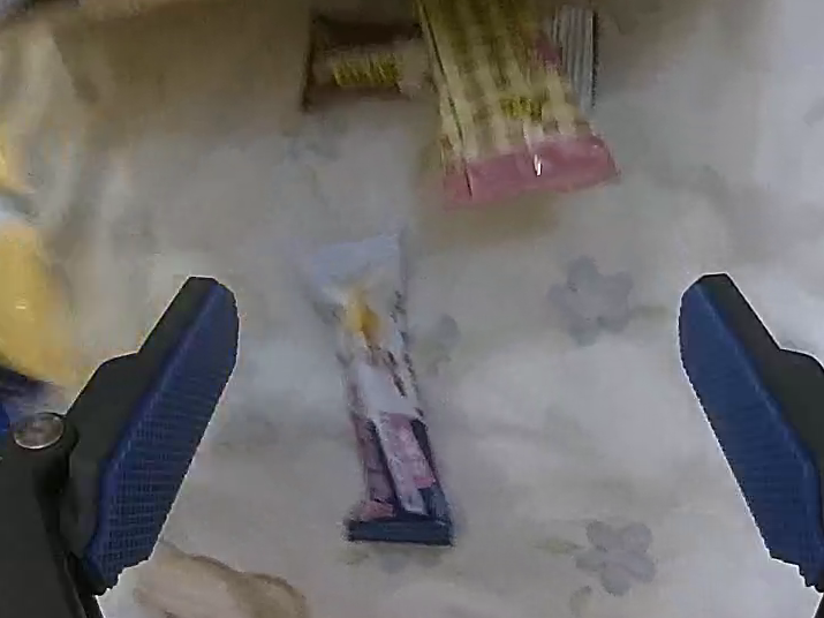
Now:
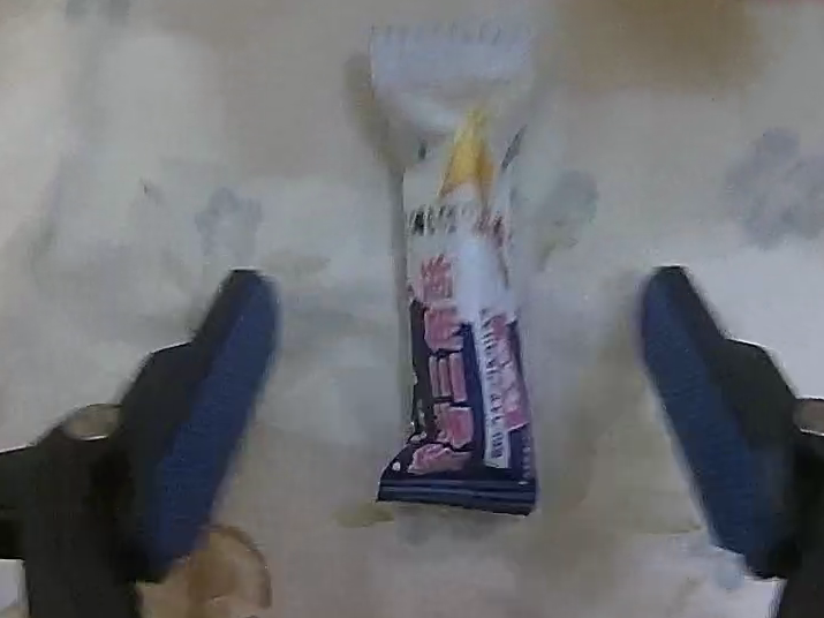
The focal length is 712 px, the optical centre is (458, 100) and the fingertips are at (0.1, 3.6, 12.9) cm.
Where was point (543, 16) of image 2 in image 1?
[409, 209]
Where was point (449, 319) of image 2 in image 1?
[363, 420]
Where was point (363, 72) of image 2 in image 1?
[299, 268]
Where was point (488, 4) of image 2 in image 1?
[372, 207]
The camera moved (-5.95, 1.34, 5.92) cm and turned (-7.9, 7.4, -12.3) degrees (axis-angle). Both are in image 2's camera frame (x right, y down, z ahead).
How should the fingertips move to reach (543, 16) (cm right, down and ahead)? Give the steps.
In image 1: (409, 209)
Lens distortion: small
Corrected for the turn = (409, 209) rotated by (7.9, -7.4, 12.3) degrees = (305, 89)
Parallax in x = 305 - 543 = -238 px
Pixels from centre = 305 - 458 = -153 px
Depth = (focal length · move right - pixels from centre · move ahead) / parallax = (712 · (-5.95) - (-153) · 5.92) / (-238) = (-4236.4 - (-905.76)) / (-238) = -3330.64 / (-238) = 14.0 cm
Right of the camera = (x - centre x) · depth / focal length = (543 - 458) · 14.0 / 712 = 1.7 cm
Down from the camera = (y - centre y) · depth / focal length = (16 - 100) · 14.0 / 712 = -1.7 cm
Offset = (right, down, depth) - fingertips = (1.7, -1.7, 14.0) - (0.1, 3.6, 12.9) = (1.6, -5.3, 1.1) cm
Between the fingers? no
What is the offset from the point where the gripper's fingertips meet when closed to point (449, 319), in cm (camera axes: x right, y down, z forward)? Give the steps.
In image 1: (363, 420)
Lens distortion: too large to triangulate
Estimated depth ≈ 11.7 cm
Right of the camera = (x - centre x) · depth / focal length = (449 - 458) · 11.7 / 712 = -0.1 cm
Down from the camera = (y - centre y) · depth / focal length = (319 - 100) · 11.7 / 712 = 3.6 cm
Offset = (right, down, depth) - fingertips = (-0.1, 3.6, 11.7) - (0.1, 3.6, 12.9) = (-0.2, 0.0, -1.2) cm
Between the fingers? yes
